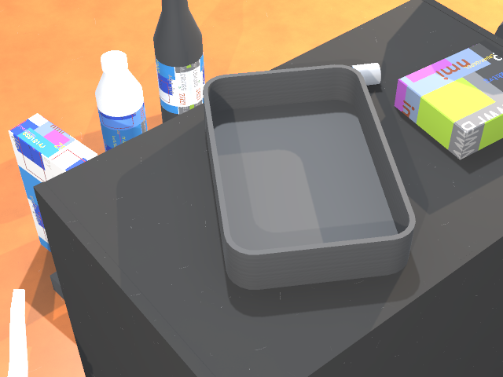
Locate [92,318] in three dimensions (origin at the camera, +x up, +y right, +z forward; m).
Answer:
(-0.107, -0.131, 0.688)

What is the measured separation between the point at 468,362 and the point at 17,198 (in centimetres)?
57.9

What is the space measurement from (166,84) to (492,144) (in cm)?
49.0

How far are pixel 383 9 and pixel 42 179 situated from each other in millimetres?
675

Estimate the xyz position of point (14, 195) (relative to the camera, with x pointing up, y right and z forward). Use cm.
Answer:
(-0.8, -29.2, 103.2)

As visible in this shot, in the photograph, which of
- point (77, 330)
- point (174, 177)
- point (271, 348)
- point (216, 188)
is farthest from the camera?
point (77, 330)

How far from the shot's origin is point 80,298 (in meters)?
0.690

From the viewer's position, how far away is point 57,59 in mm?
1228

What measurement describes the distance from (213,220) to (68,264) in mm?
133

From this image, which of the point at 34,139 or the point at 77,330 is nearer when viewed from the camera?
the point at 77,330

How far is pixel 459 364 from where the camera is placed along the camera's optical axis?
28.13 inches

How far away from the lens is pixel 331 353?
536 mm

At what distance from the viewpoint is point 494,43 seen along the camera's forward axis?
770 millimetres

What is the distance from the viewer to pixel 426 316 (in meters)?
0.597

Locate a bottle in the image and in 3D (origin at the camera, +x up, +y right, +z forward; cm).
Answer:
[119,101], at (10.1, -15.3, 97.5)

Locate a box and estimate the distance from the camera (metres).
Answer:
(457, 100), 0.667 metres

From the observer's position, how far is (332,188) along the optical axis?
2.086ft

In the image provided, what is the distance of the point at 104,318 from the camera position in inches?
25.68

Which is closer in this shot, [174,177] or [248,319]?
[248,319]
